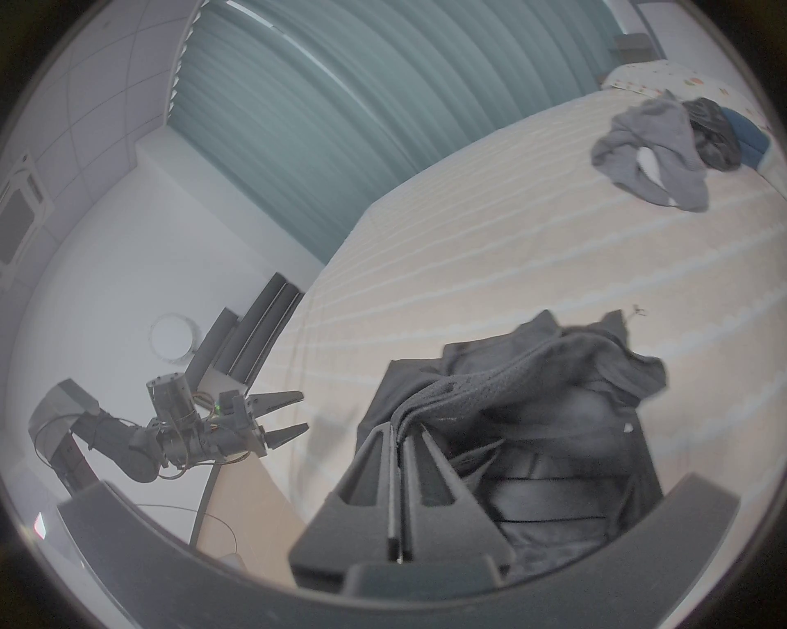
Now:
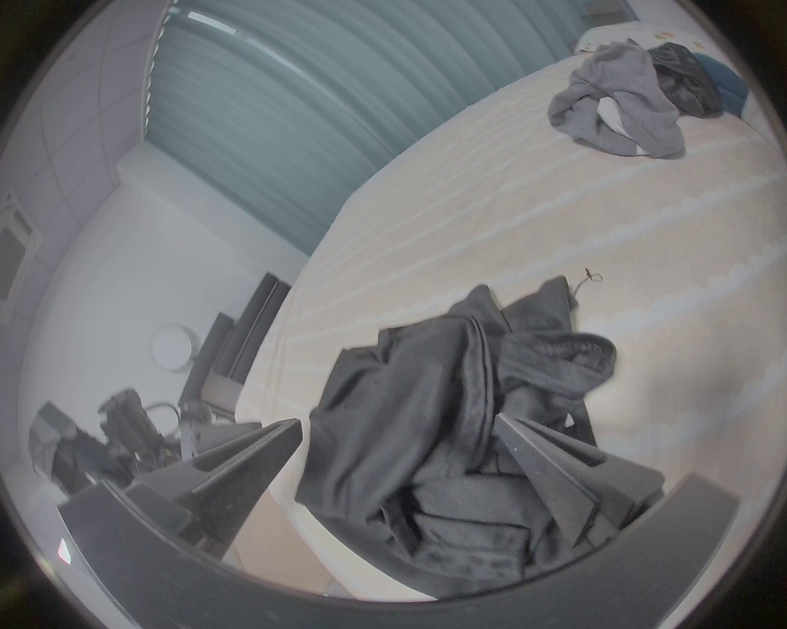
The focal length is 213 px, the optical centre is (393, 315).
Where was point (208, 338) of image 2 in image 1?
[211, 333]
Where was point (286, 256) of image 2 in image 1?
[299, 259]
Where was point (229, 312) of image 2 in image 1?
[235, 308]
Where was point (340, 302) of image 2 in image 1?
[376, 311]
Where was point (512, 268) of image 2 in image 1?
[569, 296]
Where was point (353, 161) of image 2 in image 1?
[375, 172]
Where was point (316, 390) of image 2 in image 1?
[353, 400]
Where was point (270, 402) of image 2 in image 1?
[291, 408]
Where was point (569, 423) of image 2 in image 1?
[629, 429]
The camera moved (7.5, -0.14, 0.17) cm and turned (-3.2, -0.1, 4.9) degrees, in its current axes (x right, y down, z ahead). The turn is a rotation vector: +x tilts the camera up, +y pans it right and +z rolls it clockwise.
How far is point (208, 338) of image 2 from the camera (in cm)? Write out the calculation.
Same point in image 1: (211, 333)
Lens distortion: too large to triangulate
Depth ≈ 168.3 cm
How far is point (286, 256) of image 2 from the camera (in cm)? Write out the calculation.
Same point in image 1: (299, 259)
Lens distortion: too large to triangulate
Depth ≈ 231.0 cm
